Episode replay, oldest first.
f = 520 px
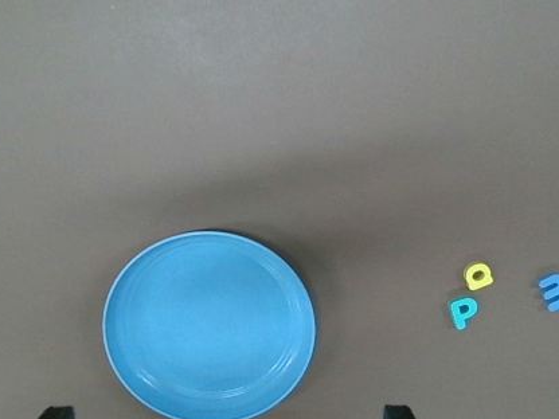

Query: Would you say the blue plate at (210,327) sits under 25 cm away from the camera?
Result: no
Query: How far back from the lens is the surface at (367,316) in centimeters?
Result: 51 cm
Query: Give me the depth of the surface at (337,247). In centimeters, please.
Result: 49 cm
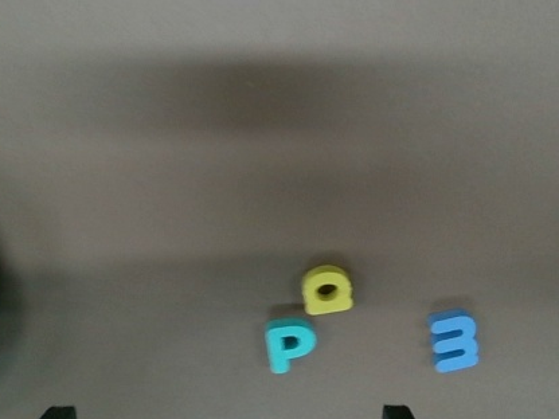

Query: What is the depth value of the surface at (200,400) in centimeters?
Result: 30 cm
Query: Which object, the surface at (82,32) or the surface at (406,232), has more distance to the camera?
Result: the surface at (406,232)
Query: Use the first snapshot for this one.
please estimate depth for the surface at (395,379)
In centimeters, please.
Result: 53 cm
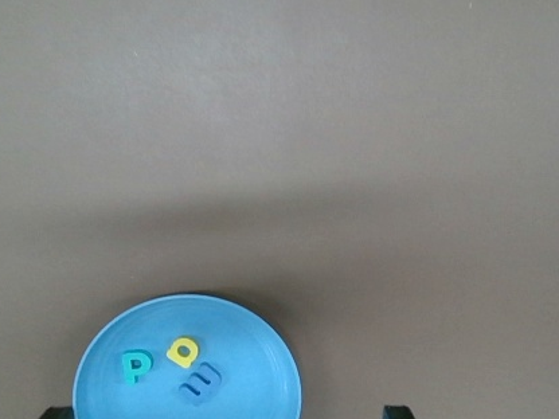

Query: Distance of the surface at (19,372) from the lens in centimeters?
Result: 45 cm
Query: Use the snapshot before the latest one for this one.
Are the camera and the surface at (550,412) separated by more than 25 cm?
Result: yes
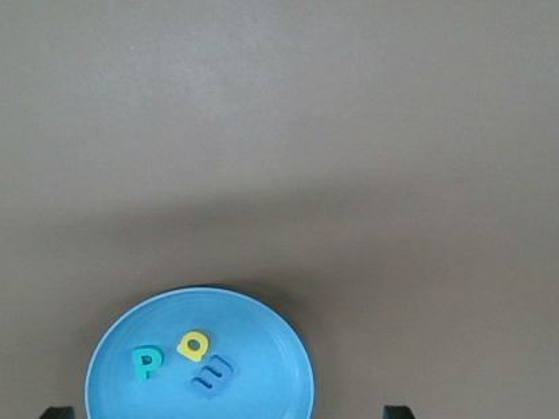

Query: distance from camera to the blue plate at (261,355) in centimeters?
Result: 47 cm
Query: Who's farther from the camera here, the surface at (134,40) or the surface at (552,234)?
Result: the surface at (552,234)
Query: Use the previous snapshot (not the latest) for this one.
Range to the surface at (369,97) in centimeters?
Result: 45 cm
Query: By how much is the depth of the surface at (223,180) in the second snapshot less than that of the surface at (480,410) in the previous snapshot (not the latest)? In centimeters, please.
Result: 26 cm
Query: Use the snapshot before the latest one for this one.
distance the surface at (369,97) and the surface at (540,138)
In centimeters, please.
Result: 16 cm
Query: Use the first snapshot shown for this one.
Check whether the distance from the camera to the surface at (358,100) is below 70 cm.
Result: yes
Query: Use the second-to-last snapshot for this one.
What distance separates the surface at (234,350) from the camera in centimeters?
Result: 46 cm
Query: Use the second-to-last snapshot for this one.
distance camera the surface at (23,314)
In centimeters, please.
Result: 44 cm
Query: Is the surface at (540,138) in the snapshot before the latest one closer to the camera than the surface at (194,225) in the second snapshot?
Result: no
